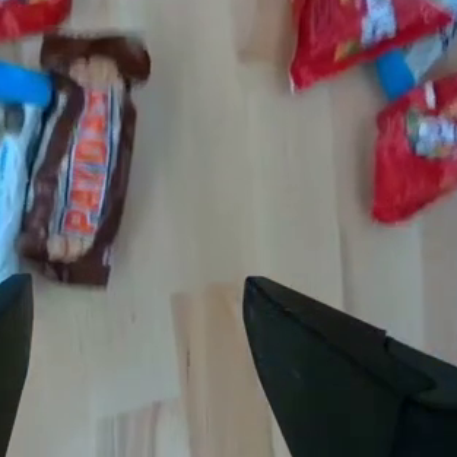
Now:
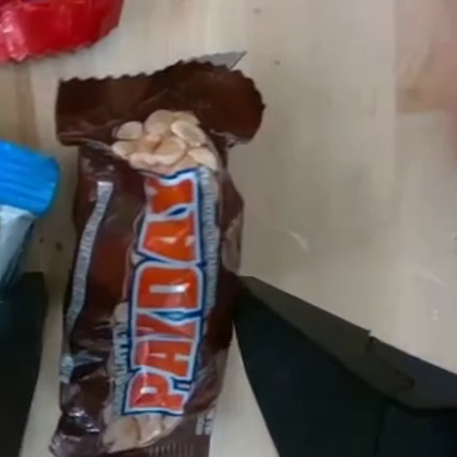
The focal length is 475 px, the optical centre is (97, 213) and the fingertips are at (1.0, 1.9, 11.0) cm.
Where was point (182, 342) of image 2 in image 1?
[96, 189]
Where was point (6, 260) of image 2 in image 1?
[29, 133]
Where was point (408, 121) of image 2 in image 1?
[243, 68]
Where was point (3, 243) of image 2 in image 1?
[28, 122]
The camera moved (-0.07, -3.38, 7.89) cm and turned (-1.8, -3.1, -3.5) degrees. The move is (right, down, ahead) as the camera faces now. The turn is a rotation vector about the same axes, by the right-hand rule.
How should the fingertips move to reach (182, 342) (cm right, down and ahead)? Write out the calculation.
In image 1: (96, 189)
Lens distortion: small
Without the rotation = (96, 189) rotated by (1.8, 3.1, 3.5) degrees = (124, 175)
Shift in y = 175 − 342 = -167 px
Pixels from centre = 175 − 213 = -38 px
Depth = (focal length × move down − pixels from centre × move ahead) ÷ shift = (475 × (-3.38) − (-38) × 7.89) ÷ (-167) = (-1605.5 − (-299.82)) ÷ (-167) = -1305.68 ÷ (-167) = 7.8 cm
Right of the camera = (x − centre x) × depth ÷ focal length = (182 − 97) × 7.8 ÷ 475 = 1.4 cm
Down from the camera = (y − centre y) × depth ÷ focal length = (342 − 213) × 7.8 ÷ 475 = 2.1 cm
From the fingertips = (right, down, depth) − fingertips = (1.4, 2.1, 7.8) − (1.0, 1.9, 11.0) = (0.4, 0.2, -3.2) cm
Between the fingers? maybe
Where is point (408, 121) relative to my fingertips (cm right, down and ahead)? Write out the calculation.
In image 1: (243, 68)
Lens distortion: small
Without the rotation = (243, 68) rotated by (1.8, 3.1, 3.5) degrees = (283, 59)
Shift in x = 283 − 408 = -125 px
Pixels from centre = 283 − 97 = 186 px
Depth = (focal length × move right − pixels from centre × move ahead) ÷ shift = (475 × (-0.07) − 186 × 7.89) ÷ (-125) = (-33.25 − 1467.54) ÷ (-125) = -1500.79 ÷ (-125) = 12.0 cm
Right of the camera = (x − centre x) × depth ÷ focal length = (408 − 97) × 12.0 ÷ 475 = 7.9 cm
Down from the camera = (y − centre y) × depth ÷ focal length = (121 − 213) × 12.0 ÷ 475 = -2.3 cm
From the fingertips = (right, down, depth) − fingertips = (7.9, -2.3, 12.0) − (1.0, 1.9, 11.0) = (6.9, -4.2, 1.0) cm
Between the fingers? no
